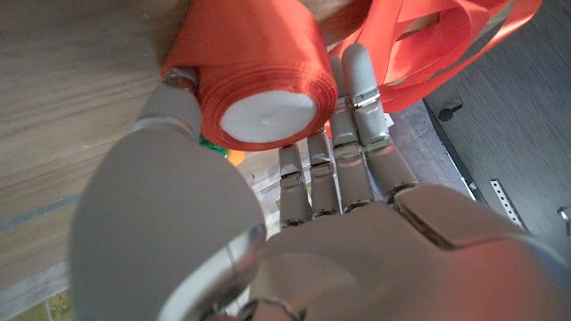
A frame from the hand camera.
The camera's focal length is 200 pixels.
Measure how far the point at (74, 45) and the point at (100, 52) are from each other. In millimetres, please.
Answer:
Roughly 7 millimetres.
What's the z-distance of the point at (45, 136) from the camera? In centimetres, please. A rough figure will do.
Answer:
Roughly 9 centimetres.
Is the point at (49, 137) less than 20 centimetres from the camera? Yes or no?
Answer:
Yes.
